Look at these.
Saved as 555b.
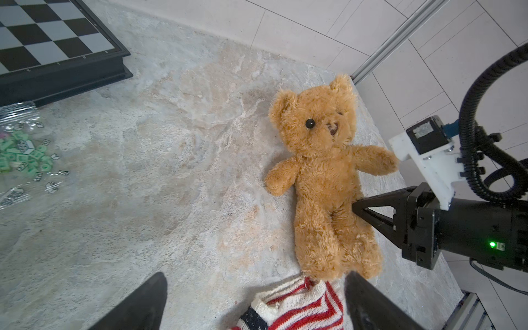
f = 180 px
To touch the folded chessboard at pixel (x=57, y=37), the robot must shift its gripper 241 mm to the left, 130 mm up and 219 mm forward.
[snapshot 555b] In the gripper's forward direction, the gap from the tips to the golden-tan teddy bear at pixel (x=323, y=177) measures 210 mm.
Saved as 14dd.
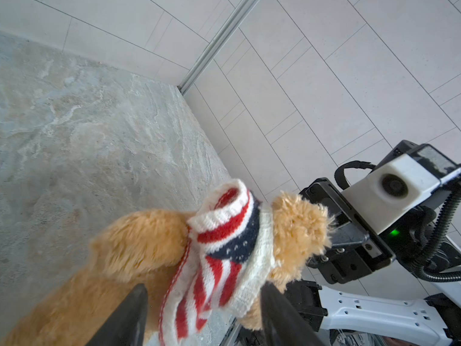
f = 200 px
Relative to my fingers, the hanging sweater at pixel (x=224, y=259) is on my right.
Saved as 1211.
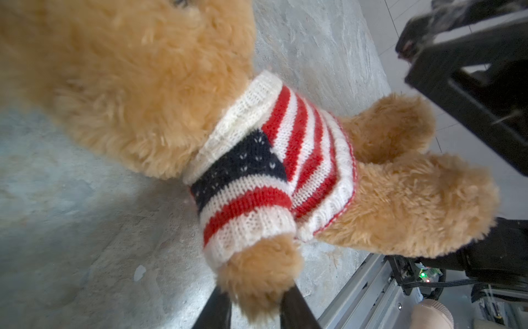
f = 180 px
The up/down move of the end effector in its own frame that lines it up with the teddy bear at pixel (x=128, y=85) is 85 mm up.
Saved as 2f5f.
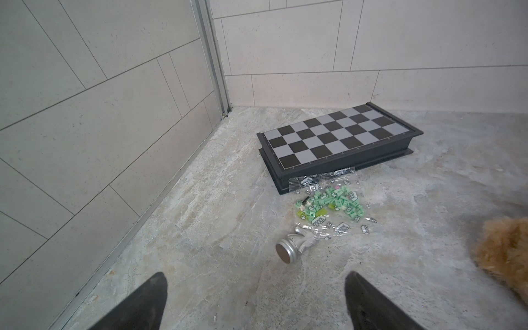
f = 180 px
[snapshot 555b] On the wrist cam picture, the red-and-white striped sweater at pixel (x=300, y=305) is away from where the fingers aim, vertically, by 191 mm down.
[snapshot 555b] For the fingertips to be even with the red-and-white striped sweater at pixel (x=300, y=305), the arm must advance 98 mm.
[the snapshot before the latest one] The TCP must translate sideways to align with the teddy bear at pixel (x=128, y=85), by 46 mm to the left.
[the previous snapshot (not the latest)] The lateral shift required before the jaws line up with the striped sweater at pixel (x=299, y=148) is 27 mm to the right.
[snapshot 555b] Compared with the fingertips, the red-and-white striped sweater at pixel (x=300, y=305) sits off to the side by 69 mm to the right.
